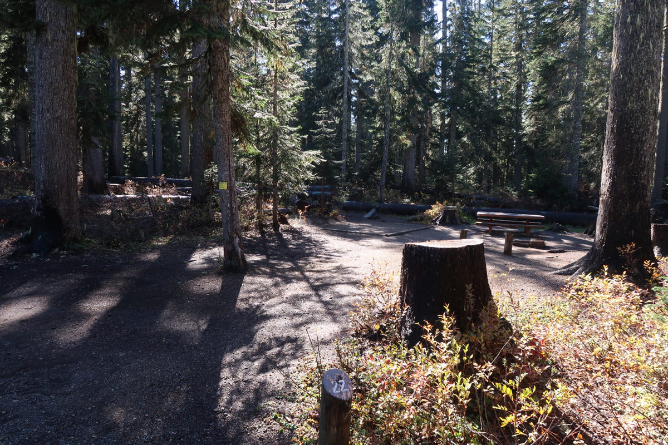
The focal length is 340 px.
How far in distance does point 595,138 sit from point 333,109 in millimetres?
20254

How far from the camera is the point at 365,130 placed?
42219 mm

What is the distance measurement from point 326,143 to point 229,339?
788 inches

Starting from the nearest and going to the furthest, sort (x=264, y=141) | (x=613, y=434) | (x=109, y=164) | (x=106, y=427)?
(x=613, y=434), (x=106, y=427), (x=264, y=141), (x=109, y=164)

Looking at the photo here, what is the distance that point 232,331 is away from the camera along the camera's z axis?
5.33m

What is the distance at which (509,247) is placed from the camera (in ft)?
32.9

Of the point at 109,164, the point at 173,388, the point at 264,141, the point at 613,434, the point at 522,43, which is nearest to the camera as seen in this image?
the point at 613,434

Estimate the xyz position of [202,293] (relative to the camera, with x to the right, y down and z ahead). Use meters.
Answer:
(-2.66, 1.44, 6.92)

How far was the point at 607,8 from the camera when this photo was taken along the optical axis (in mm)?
22062

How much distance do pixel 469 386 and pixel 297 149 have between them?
38.1ft

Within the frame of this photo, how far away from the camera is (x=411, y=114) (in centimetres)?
2461

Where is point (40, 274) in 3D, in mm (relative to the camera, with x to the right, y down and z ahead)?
(-6299, 1119, 7344)

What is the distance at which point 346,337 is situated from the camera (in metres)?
4.82

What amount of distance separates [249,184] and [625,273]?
37.4 ft

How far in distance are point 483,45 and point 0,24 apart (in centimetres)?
3365

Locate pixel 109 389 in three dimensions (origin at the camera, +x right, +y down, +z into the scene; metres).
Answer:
(-2.45, 1.82, 3.74)

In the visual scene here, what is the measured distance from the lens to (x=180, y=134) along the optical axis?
35.3 m

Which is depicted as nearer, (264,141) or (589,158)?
(264,141)

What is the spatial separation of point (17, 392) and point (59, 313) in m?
2.38

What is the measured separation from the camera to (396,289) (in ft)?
18.0

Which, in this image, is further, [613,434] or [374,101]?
[374,101]

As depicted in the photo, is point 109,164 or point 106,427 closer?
point 106,427

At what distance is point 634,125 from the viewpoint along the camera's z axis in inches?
254
